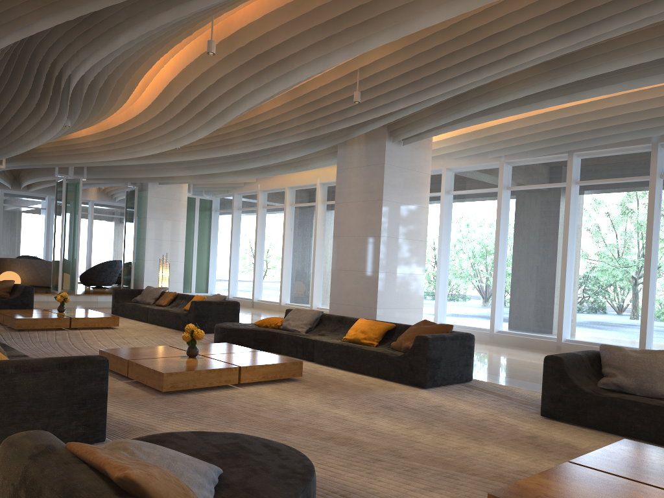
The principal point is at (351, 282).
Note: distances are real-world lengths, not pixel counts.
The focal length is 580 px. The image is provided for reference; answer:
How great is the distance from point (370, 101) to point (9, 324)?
6.71 meters

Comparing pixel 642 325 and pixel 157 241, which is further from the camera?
pixel 157 241

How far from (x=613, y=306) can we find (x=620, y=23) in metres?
5.71

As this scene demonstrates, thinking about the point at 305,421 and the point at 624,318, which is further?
the point at 624,318

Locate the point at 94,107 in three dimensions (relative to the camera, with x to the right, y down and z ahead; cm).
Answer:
(-464, -316, 1038)

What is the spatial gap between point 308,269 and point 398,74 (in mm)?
8784

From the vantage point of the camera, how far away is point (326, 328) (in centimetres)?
832

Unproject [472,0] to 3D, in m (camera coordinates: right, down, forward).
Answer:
(1.02, -2.38, 4.87)

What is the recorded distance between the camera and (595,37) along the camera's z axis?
5.39m

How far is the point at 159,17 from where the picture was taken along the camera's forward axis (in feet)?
18.2

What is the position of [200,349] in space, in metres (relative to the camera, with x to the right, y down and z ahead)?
(-1.78, 0.79, 6.76)

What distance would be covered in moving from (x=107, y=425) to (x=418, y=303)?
23.6 ft

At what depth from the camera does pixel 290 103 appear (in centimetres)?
948

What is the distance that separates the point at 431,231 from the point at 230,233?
8261 mm

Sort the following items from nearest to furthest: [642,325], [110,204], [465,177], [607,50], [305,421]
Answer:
[305,421] < [607,50] < [642,325] < [465,177] < [110,204]

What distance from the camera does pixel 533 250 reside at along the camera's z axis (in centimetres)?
1074

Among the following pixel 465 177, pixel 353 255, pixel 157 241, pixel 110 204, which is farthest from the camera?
pixel 110 204

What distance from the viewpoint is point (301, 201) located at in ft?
52.1

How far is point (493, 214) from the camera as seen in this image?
37.3 feet

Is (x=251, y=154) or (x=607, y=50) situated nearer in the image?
(x=607, y=50)

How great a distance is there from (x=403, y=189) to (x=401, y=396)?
5.31 meters

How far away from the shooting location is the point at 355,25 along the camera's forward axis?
19.2 ft

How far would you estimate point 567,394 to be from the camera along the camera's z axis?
498 centimetres
